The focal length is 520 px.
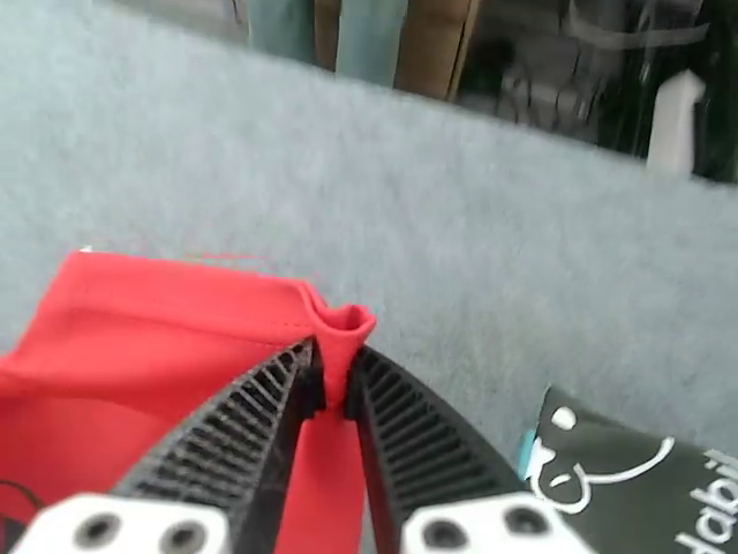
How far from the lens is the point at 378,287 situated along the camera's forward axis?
0.340 meters

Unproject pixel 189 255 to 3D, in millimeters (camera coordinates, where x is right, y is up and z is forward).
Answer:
(-115, 10, 347)

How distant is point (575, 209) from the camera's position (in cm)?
36.4

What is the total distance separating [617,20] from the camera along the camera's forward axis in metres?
1.330

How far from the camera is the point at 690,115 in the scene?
40.82 inches

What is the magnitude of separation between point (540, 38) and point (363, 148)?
121.8cm

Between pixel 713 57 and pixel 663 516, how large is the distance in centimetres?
110.9

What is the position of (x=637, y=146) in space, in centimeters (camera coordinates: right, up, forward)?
(60.1, 27.6, 115.8)

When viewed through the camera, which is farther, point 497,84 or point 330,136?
point 497,84

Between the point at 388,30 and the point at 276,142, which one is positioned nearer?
the point at 276,142

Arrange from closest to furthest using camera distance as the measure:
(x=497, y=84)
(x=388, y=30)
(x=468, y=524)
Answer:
(x=468, y=524), (x=388, y=30), (x=497, y=84)

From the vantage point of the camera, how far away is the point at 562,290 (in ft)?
1.120

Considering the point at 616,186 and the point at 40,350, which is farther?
the point at 616,186

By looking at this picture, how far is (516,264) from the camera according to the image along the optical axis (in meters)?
0.347

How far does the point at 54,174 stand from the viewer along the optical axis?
14.51 inches

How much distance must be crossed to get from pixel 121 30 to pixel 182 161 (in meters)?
0.135

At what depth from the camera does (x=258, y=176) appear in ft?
1.215

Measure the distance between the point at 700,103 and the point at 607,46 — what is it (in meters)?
0.413

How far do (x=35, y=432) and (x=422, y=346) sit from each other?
0.673ft

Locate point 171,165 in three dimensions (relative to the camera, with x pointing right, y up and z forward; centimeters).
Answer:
(-13.6, 7.5, 37.2)

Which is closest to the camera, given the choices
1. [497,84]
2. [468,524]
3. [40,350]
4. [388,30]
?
[468,524]

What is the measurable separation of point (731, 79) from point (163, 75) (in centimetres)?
105.0

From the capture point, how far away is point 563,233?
35.7cm
